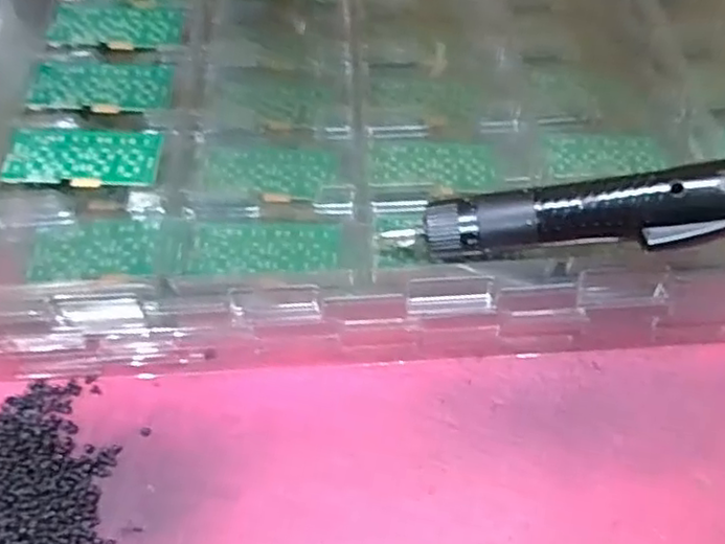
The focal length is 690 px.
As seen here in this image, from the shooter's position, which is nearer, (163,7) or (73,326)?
(73,326)

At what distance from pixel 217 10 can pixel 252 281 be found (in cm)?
25.7

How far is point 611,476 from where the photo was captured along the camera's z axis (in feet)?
1.254

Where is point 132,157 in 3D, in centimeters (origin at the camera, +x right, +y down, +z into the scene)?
(-15.0, -7.4, 46.9)

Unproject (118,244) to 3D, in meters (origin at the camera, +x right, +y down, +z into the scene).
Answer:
(-0.151, -0.016, 0.442)

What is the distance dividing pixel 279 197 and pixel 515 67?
0.694 ft

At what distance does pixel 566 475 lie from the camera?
1.264 feet

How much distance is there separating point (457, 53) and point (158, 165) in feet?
0.808

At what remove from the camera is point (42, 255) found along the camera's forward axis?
44.0 cm

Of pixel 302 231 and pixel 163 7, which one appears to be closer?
pixel 302 231

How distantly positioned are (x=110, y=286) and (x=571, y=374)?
285 millimetres

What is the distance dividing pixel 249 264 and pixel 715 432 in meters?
0.299

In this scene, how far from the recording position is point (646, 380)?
0.417m

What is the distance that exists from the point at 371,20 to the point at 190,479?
1.255 feet

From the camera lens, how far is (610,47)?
55.5cm

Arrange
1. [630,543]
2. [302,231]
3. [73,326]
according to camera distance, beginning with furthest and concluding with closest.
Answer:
[302,231] → [73,326] → [630,543]

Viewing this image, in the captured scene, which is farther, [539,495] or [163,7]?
[163,7]

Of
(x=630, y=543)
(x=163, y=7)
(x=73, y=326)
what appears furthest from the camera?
(x=163, y=7)

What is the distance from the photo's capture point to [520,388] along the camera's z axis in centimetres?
42.2

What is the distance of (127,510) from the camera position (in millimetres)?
390

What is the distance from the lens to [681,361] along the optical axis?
16.63 inches

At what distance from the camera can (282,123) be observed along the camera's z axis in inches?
20.28

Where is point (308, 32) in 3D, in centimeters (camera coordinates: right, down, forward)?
(-4.2, -18.8, 56.3)
